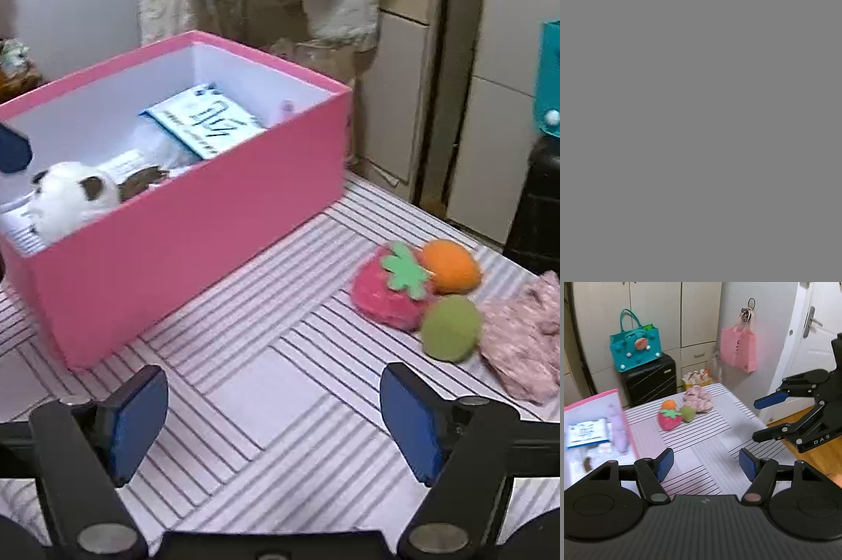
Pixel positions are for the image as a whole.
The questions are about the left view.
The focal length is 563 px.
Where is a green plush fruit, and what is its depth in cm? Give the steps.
Location: (451, 326)
Opposite edges: (445, 361), (456, 295)
Size in pixels = √((456 − 445)² + (361 − 295)²) = 67 px
Physical size ≈ 4.6 cm
Depth = focal length × physical size ÷ size in pixels = 563 × 4.6 ÷ 67 = 38.7 cm
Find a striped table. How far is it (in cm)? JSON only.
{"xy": [280, 392], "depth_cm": 35.5}
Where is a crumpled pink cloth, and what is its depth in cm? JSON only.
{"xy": [551, 336], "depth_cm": 34.9}
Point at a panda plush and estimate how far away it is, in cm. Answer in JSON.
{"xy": [74, 193], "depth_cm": 40.1}
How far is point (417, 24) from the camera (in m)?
1.23
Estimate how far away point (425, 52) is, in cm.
126.1
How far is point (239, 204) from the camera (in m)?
0.40
